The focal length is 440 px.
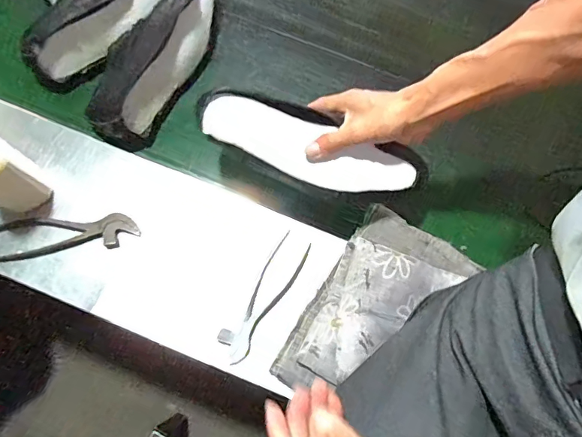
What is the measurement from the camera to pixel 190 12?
0.665 metres

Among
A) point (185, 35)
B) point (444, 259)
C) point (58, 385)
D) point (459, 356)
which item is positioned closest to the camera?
point (459, 356)

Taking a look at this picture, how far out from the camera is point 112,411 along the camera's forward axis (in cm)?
120.5

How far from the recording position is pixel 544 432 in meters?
0.349

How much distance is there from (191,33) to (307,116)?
0.886 ft

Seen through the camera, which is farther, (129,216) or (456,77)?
(129,216)

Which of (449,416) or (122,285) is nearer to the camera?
(449,416)

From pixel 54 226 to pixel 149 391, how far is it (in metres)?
0.765

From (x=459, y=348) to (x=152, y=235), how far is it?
413 millimetres

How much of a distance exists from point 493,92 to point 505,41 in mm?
47

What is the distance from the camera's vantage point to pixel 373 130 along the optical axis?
0.488m

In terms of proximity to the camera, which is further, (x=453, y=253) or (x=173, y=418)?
(x=173, y=418)

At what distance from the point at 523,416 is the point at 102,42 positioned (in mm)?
731

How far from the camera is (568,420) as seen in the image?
0.333m

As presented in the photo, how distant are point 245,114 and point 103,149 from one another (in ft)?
0.805

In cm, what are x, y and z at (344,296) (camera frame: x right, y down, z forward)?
(6.6, 9.7, 53.9)

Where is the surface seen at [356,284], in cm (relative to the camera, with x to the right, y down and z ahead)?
(8.0, 8.1, 53.5)

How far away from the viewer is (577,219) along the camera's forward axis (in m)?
0.356

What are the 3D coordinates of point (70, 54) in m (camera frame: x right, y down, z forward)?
(-0.339, -0.252, 0.684)

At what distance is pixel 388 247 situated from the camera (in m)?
0.554

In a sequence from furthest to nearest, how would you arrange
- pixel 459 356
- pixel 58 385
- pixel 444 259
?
pixel 58 385 → pixel 444 259 → pixel 459 356

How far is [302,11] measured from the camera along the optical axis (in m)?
0.764

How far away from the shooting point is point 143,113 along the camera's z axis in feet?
2.099
